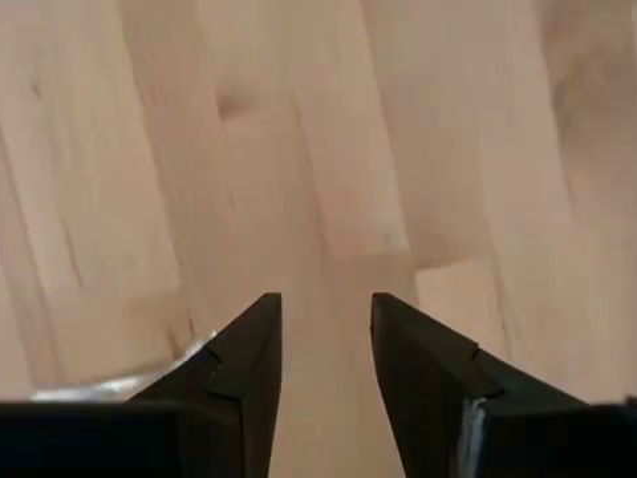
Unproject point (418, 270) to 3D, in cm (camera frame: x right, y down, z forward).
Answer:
(6.0, 1.9, 26.2)

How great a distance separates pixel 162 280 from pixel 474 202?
0.646 ft

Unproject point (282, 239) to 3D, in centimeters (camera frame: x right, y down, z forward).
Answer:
(-2.3, 0.0, 26.3)

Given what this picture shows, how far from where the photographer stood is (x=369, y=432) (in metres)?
0.274

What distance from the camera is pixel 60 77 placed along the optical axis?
0.258 meters

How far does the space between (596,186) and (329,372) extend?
0.623 feet

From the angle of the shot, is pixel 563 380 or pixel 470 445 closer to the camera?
pixel 470 445

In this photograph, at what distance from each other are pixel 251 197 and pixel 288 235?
3.3 centimetres

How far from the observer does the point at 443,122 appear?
253 mm

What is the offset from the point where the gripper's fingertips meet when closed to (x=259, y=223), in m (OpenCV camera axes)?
(-0.040, -0.028, 0.153)

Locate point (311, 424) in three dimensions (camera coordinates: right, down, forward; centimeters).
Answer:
(-0.5, 11.8, 27.5)

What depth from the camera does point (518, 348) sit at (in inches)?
10.42

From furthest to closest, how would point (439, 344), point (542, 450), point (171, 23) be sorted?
point (171, 23) → point (439, 344) → point (542, 450)

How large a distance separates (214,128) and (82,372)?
0.185 metres

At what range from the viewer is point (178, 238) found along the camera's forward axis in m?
0.266

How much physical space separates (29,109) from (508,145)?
29.5 cm

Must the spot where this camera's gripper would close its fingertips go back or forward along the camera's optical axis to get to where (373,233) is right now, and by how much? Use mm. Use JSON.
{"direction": "forward", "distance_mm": 151}

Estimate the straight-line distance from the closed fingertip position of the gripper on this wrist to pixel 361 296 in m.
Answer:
0.158

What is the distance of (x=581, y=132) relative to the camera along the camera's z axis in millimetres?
251

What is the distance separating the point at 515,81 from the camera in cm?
25.0

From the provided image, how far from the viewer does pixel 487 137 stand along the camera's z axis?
25.3cm

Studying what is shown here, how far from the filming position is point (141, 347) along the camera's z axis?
0.274m

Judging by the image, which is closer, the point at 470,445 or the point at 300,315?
the point at 470,445

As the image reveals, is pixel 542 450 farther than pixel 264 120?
No

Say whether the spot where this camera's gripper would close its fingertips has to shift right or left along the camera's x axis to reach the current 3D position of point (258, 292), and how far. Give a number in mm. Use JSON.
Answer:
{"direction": "left", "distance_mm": 41}

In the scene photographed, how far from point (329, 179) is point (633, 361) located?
0.683ft

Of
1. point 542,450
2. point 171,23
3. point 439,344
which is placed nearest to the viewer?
point 542,450
